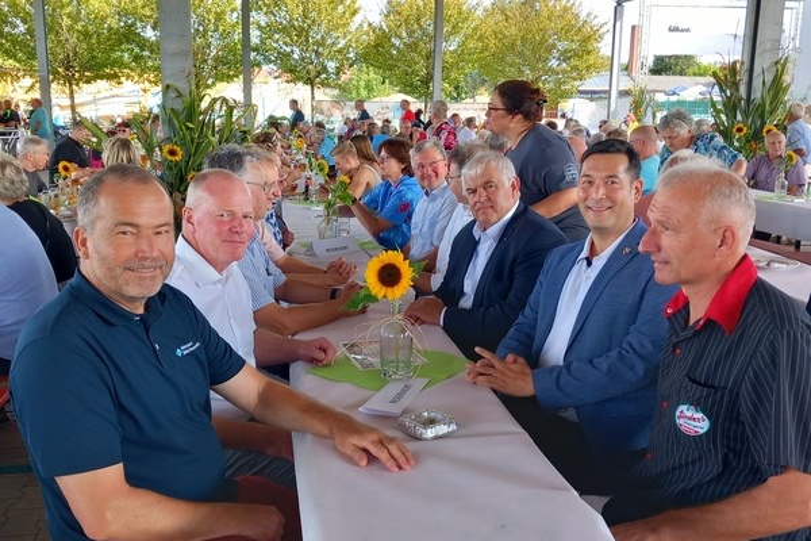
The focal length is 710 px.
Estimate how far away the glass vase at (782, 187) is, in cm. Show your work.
Edges: (782, 172), (780, 198)
Actual span ≈ 24.7 cm
Apparent span = √((782 − 780)² + (198 − 172)²) = 26 px
Depth = focal length × actual span ÷ apparent span = 710 × 24.7 ÷ 26 = 674.5 cm
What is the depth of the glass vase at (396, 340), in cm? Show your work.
Edges: (396, 300), (396, 380)
Actual span ≈ 24.3 cm
Apparent span = 380 − 300 = 80 px
Depth = focal length × actual span ÷ apparent span = 710 × 24.3 ÷ 80 = 215.7 cm
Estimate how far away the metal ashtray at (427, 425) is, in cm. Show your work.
Edges: (397, 428), (456, 420)
Actual span ≈ 14.4 cm
Apparent span = √((456 − 397)² + (428 − 420)²) = 60 px
Depth = focal length × actual span ÷ apparent span = 710 × 14.4 ÷ 60 = 170.4 cm
